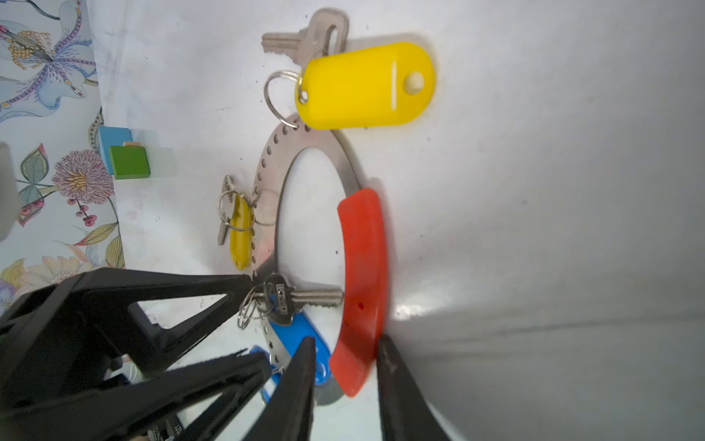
- the red sleeve @ [364, 259] gripper-relative location: Right: 0.9 cm / up: 3.1 cm / forward: 1.1 cm
- end effector to the yellow tag @ [362, 83] axial: 2.4 cm
- offset from gripper axis to the yellow tag @ [362, 83]: Right: 0.7 cm / up: 8.5 cm
